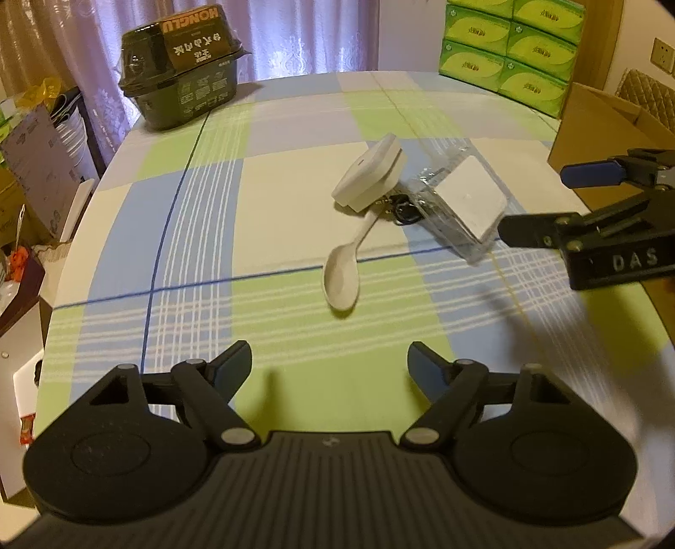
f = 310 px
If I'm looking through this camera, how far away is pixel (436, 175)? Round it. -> about 24 cm
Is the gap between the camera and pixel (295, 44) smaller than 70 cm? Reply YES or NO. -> NO
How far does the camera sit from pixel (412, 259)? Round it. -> about 25 cm
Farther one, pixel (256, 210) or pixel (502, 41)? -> pixel (502, 41)
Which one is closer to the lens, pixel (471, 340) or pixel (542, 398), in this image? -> pixel (542, 398)
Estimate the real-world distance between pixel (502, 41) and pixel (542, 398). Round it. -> about 63 cm
